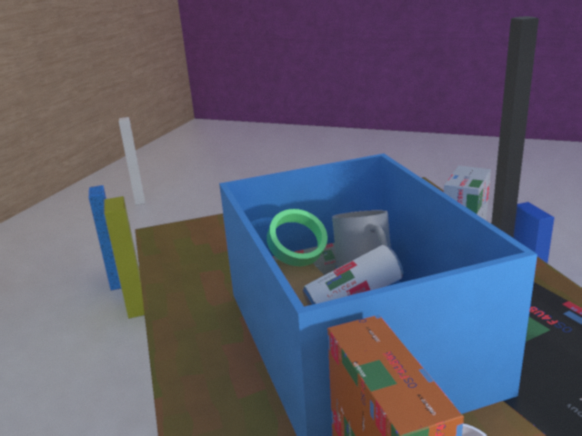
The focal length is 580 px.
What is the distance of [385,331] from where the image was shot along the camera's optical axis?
1.955ft

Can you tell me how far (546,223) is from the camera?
86.93 inches

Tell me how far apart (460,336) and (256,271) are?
0.902 ft

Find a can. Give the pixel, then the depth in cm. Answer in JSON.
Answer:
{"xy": [356, 276], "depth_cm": 77.7}

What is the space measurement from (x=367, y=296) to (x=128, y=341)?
1.802 metres

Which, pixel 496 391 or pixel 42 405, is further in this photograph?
pixel 42 405

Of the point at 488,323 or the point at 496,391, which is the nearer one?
the point at 488,323

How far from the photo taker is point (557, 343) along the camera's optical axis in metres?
0.872

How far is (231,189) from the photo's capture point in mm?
955

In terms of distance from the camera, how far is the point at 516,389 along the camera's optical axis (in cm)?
77.5

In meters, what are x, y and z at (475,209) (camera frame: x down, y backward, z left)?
(-0.015, -1.020, -0.324)

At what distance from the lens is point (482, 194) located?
1.040 metres

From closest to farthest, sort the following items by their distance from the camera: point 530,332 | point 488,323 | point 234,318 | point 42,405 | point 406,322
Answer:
point 406,322
point 488,323
point 530,332
point 234,318
point 42,405

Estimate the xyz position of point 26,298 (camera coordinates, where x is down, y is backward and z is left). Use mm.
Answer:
(357, -2566, 1171)

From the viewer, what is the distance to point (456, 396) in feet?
2.437

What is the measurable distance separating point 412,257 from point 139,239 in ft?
2.020

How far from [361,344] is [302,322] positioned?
0.071 meters

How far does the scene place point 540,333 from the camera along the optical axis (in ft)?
2.939
